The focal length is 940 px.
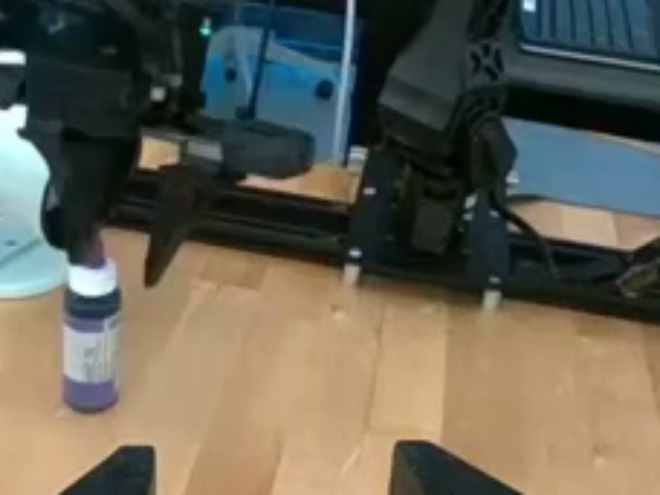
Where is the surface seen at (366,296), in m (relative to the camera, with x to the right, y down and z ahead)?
(0.025, 0.039, 0.739)

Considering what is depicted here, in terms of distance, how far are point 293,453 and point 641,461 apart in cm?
22.4

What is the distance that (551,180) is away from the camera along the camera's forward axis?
3.382 ft

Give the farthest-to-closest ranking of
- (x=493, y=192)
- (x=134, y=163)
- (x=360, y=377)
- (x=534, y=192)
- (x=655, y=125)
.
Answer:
(x=655, y=125) → (x=534, y=192) → (x=493, y=192) → (x=360, y=377) → (x=134, y=163)

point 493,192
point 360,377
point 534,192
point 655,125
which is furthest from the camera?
point 655,125

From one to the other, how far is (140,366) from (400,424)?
177mm

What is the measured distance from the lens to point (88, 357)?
551mm

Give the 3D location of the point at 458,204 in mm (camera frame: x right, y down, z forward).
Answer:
(93, -31, 730)

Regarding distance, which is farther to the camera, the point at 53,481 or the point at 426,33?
the point at 426,33

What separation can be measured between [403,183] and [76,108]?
0.349m

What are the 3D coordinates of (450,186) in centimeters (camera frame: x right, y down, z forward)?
(8.6, -4.4, 72.4)

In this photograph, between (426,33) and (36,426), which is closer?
(36,426)

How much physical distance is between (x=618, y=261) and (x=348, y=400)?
0.935ft

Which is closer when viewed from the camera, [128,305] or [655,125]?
[128,305]

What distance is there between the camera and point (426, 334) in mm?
707

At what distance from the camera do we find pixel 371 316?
2.349 ft

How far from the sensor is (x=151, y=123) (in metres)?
0.461

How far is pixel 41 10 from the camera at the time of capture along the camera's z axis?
41.6cm

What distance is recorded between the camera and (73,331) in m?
0.545

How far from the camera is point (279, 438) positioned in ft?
1.909

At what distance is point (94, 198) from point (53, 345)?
16.9 centimetres

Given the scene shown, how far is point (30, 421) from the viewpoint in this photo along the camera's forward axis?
557 mm

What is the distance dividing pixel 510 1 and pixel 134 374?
14.86 inches
